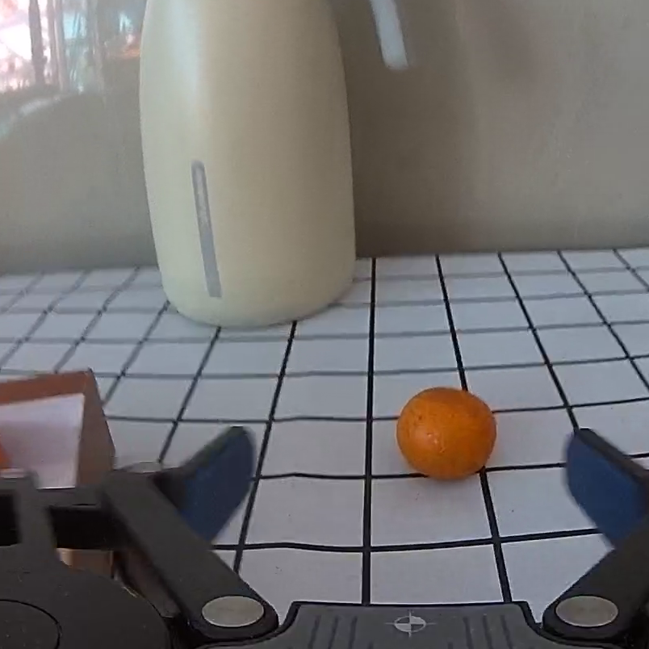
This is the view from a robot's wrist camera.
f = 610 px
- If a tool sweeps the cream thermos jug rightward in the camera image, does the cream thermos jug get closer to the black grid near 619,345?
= yes
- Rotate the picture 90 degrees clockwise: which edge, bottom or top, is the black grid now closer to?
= bottom
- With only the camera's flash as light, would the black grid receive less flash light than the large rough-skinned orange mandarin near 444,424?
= yes
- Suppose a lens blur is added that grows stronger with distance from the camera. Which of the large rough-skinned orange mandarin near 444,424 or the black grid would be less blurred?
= the large rough-skinned orange mandarin
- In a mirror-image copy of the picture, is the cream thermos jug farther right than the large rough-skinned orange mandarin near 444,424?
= yes
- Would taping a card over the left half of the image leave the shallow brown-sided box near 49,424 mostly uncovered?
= no
